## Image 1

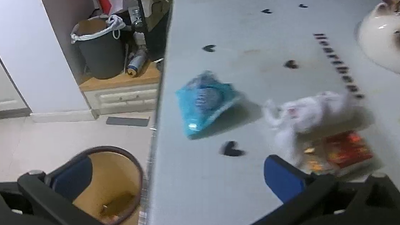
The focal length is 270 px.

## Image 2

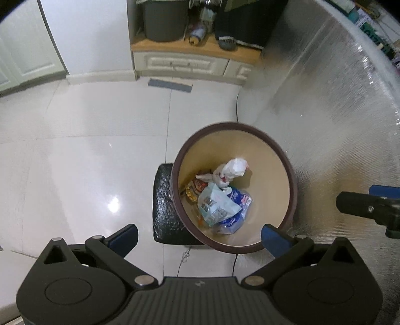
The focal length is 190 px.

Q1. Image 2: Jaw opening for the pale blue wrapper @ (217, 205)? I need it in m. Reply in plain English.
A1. Around 0.095 m across.

